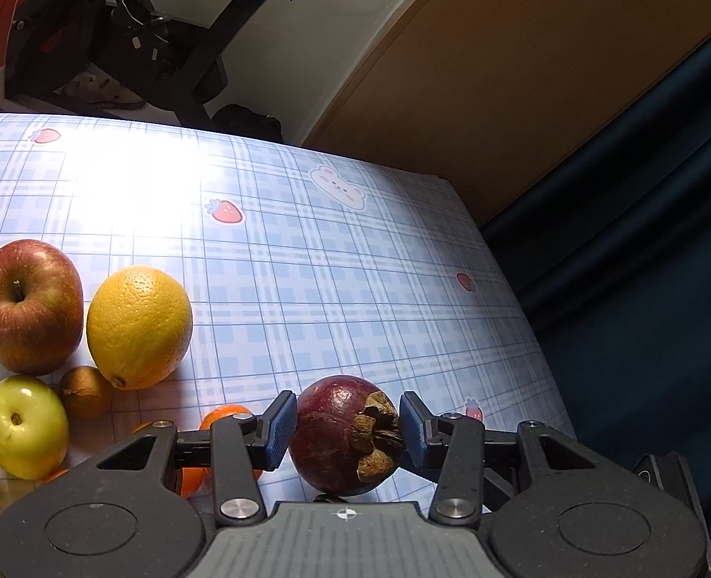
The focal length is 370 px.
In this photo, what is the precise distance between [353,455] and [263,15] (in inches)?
44.52

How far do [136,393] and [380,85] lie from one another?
1.469ft

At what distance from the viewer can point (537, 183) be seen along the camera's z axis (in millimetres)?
519

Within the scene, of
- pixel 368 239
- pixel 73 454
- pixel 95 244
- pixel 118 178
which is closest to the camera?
pixel 73 454

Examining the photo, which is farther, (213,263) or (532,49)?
(532,49)

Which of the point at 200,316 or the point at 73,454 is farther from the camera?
the point at 200,316

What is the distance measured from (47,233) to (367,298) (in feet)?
0.813

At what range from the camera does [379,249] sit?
34.4 centimetres

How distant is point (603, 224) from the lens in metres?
0.452

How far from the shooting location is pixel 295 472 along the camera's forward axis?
192 mm

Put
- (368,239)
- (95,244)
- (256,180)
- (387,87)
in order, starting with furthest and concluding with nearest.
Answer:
(387,87) → (368,239) → (256,180) → (95,244)

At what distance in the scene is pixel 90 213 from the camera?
19.7cm

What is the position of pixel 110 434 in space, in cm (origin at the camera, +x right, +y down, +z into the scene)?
(-12.6, 7.2, 14.5)

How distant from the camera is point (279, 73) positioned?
3.184ft

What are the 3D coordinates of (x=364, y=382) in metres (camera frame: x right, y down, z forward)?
(0.004, 0.042, 0.160)

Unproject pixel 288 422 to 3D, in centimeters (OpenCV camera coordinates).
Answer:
(-2.3, 4.6, 12.0)

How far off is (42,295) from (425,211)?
0.406 meters

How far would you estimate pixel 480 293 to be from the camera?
0.411 meters

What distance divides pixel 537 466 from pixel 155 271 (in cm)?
17.2

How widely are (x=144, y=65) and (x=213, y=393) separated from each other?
87.0 cm

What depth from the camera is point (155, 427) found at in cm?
8.3

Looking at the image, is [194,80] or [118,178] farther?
[194,80]

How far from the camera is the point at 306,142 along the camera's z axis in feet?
1.745
